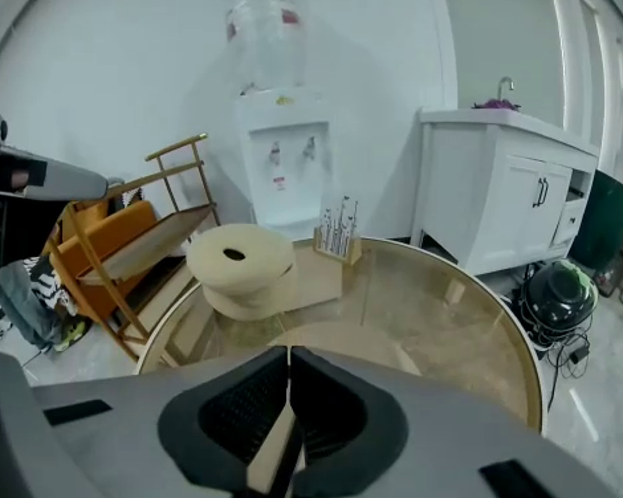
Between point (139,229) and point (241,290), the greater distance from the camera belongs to point (139,229).
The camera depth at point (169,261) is 44in.
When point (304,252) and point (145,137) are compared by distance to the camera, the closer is point (304,252).
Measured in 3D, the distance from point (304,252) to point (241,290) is 11in.
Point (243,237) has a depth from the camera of 13in.
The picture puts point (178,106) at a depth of 30in.
